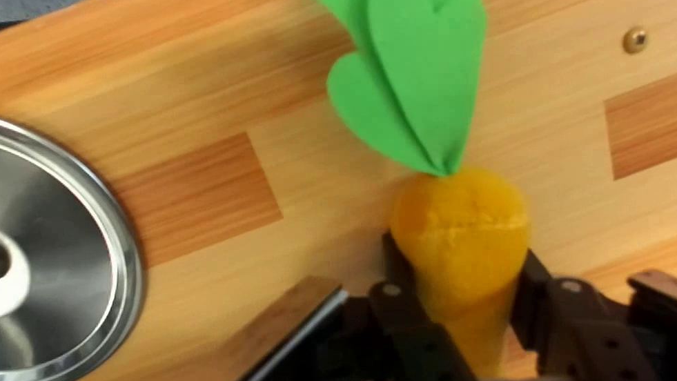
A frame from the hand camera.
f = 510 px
Operator: Now find how far the point at <347, 141> is from the point at <602, 206>. Report lengths in inches. Format: JSON
Robot: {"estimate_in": 3.7}
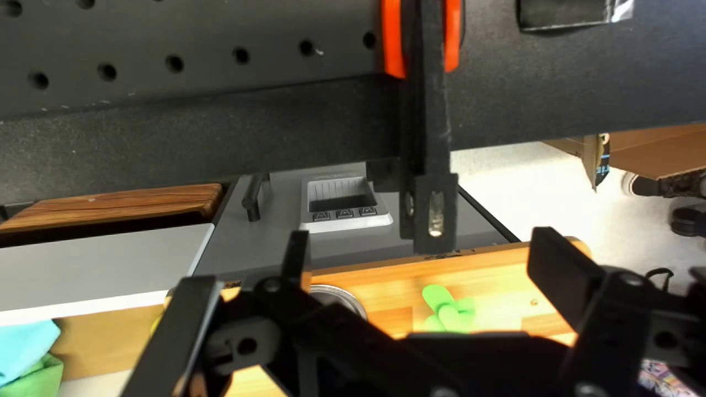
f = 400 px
Operator: Now find how far the point at <543, 87> is from the point at <320, 178>. Report lengths in inches. Format: JSON
Robot: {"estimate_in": 17.9}
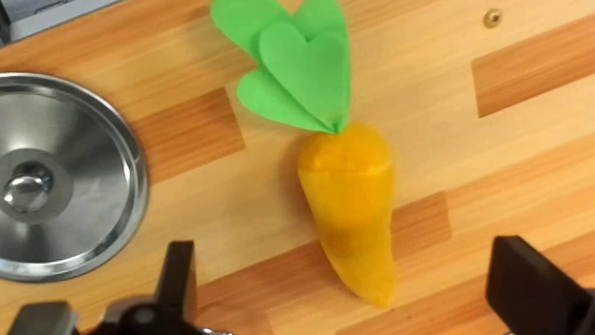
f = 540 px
Operator: Now find how far the point at <155, 142> is from the point at <161, 190>. Report lengths in inches. Format: JSON
Robot: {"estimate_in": 0.9}
